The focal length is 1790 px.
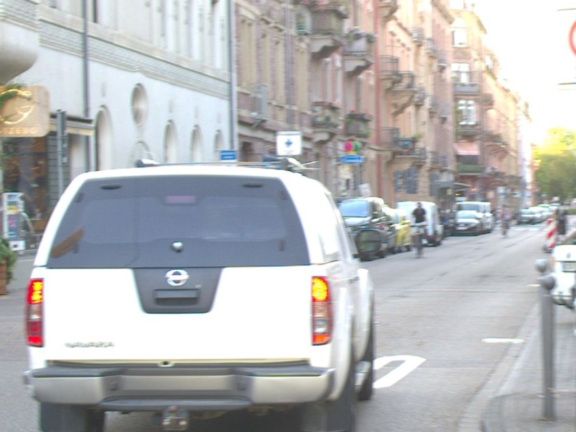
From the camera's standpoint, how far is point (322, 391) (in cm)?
962

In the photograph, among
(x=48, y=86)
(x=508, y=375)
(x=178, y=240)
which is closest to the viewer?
(x=178, y=240)

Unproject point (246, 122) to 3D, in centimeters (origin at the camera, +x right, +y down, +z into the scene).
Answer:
(-121, -272, 5268)

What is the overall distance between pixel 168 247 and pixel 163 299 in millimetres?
284

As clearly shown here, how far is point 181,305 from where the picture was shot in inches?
383

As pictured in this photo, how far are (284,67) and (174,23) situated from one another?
15.0 meters

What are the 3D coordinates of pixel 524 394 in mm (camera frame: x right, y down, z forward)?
(1955, 1459, 14736)

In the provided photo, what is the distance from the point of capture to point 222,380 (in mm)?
9773

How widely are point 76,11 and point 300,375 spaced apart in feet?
91.3

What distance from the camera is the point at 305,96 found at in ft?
206

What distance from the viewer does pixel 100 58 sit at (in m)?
37.8

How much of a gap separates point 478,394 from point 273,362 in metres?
5.42

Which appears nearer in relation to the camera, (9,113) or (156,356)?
(156,356)

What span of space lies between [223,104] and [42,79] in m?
16.1

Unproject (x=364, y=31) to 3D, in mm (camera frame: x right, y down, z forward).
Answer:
(3290, -7859, 76683)

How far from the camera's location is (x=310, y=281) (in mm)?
9730

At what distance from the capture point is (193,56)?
1818 inches

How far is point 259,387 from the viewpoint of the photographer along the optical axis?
9629 mm

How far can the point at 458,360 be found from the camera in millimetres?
18694

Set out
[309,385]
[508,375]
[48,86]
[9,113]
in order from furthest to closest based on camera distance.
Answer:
[48,86] > [9,113] > [508,375] > [309,385]

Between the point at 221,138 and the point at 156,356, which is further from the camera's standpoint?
the point at 221,138

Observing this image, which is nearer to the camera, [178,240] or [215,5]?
[178,240]

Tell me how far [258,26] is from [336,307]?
45496 millimetres
